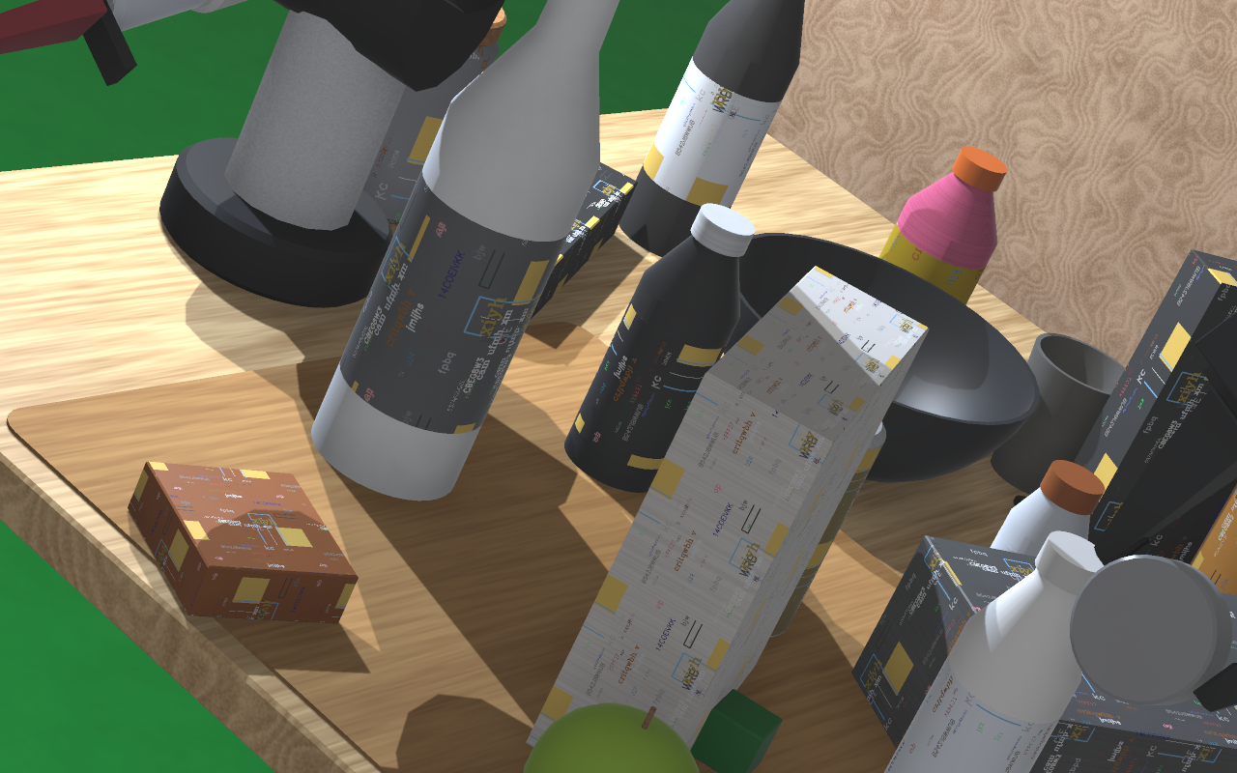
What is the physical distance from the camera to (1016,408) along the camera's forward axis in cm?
180.1

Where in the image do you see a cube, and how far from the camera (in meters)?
(735, 734), 1.438 meters

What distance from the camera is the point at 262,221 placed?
1669 mm

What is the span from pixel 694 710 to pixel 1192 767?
260 mm

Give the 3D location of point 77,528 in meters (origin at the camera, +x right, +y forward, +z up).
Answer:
(-0.239, 1.412, -0.063)

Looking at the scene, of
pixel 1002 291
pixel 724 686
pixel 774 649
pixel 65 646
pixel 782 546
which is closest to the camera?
pixel 782 546

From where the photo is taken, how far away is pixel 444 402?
4.994ft

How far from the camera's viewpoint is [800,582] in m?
1.55

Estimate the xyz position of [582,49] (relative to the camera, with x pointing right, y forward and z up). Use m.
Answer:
(-0.017, 1.465, 0.155)

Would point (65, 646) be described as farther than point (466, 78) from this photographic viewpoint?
Yes

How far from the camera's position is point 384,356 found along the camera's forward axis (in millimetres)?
1518

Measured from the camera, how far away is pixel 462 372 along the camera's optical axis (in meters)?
1.52

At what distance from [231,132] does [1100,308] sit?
5.949ft

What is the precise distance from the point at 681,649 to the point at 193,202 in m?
0.45

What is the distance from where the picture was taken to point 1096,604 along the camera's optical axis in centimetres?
112.0

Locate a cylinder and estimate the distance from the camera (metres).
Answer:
(1150, 630), 1.111 metres

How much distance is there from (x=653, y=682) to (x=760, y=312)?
0.50 meters

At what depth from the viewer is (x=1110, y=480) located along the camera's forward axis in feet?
5.89

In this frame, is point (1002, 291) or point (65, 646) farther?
point (65, 646)
